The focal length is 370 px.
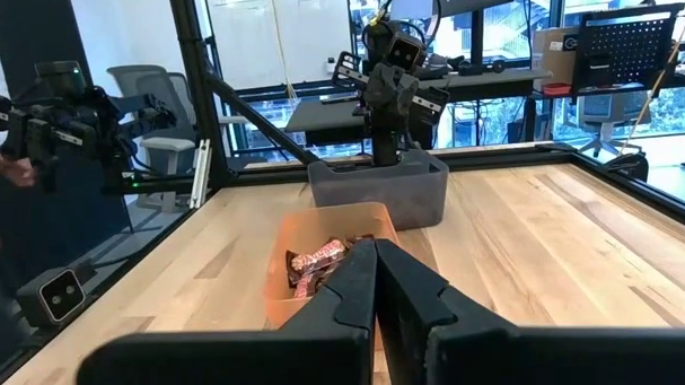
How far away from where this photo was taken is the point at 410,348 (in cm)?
7.0

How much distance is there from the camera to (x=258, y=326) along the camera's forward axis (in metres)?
0.361

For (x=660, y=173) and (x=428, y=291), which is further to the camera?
(x=660, y=173)

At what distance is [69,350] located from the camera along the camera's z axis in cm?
35.4

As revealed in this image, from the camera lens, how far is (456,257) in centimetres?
44.3

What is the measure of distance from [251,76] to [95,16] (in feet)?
3.912

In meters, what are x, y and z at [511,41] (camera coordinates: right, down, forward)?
(1.470, -1.314, 3.153)

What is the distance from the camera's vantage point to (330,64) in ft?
10.363

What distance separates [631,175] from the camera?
0.603 metres

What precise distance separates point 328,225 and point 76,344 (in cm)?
28.9

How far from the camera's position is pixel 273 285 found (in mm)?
338

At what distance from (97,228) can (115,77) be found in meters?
1.293

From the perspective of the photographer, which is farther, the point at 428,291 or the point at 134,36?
the point at 134,36

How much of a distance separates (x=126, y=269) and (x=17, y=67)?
2049 mm

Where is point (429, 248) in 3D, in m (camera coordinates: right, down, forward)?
(0.112, 0.072, 0.470)

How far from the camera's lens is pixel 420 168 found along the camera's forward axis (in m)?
0.604

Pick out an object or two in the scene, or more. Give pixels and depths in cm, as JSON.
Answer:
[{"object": "dark grey bucket", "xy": [378, 191], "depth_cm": 48.4}]

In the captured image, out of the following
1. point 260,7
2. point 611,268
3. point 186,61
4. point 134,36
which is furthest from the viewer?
point 260,7
